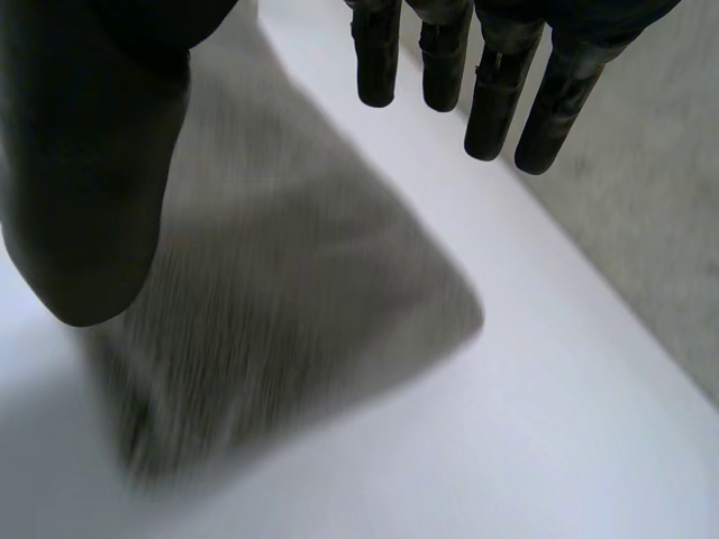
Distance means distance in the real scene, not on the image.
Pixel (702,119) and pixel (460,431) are 48.1cm apart.
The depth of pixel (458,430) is 32.7cm.
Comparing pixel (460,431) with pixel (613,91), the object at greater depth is pixel (613,91).
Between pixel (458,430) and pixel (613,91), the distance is 48.5cm.
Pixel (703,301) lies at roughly 55.4cm from the camera.
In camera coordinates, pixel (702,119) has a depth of 51.5cm.
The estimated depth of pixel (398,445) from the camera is 30.0cm.
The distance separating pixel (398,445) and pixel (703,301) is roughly 49.0cm.
